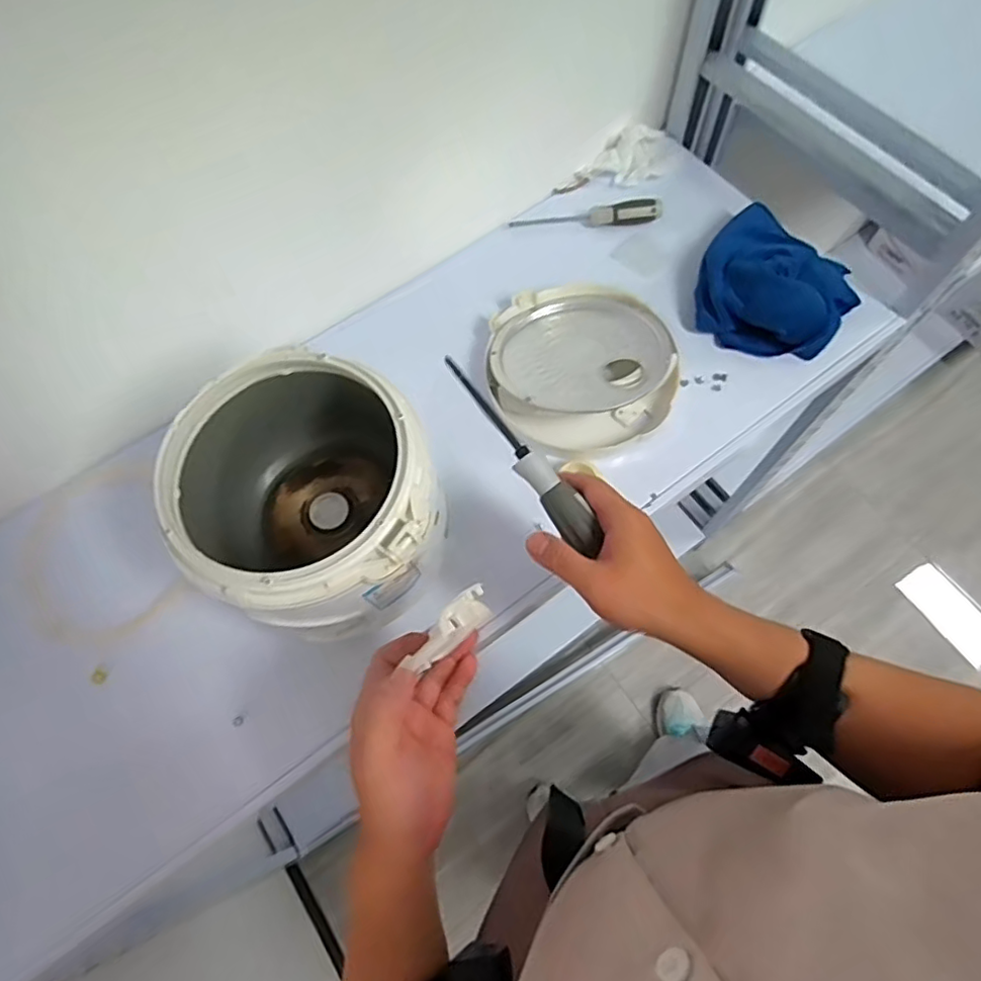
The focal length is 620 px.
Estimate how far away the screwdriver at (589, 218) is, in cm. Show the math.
Edges: (509, 226), (662, 208)
Physical size parallel to the image plane ≈ 19.5 cm
Size in pixels = √((662 - 509)² + (226 - 208)²) = 154 px
Depth = focal length · physical size / size in pixels = 620 · 19.5 / 154 = 78.5 cm
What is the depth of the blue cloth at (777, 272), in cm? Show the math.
Edges: (706, 248), (830, 342)
Physical size parallel to the image plane ≈ 17.3 cm
Size in pixels = √((830 - 706)² + (342 - 248)²) = 156 px
Depth = focal length · physical size / size in pixels = 620 · 17.3 / 156 = 68.8 cm
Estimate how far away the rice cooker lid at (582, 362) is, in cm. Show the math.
Edges: (485, 371), (679, 371)
Physical size parallel to the image plane ≈ 21.0 cm
Size in pixels = 679 - 485 = 194 px
Depth = focal length · physical size / size in pixels = 620 · 21.0 / 194 = 67.1 cm
